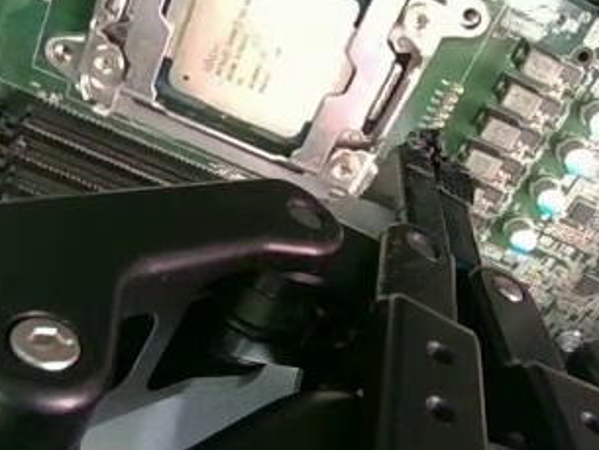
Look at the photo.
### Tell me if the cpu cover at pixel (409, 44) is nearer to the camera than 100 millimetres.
no

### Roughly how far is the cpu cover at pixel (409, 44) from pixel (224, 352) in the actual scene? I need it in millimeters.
approximately 121 millimetres

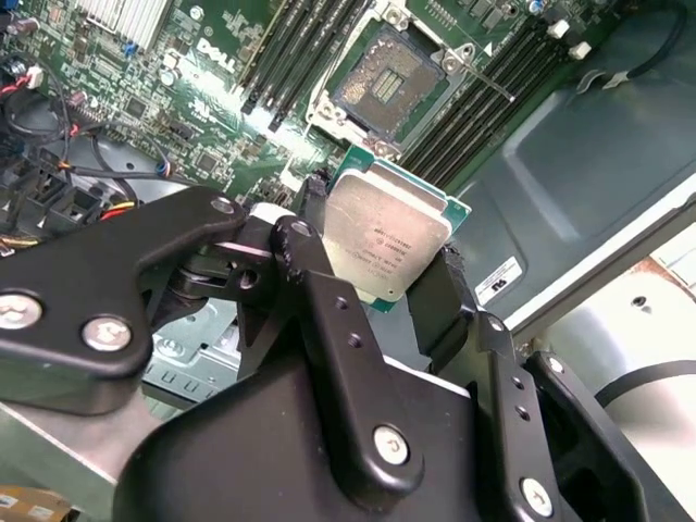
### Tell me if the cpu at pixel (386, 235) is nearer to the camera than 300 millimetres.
yes

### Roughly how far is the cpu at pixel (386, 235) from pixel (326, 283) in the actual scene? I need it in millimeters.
approximately 62 millimetres

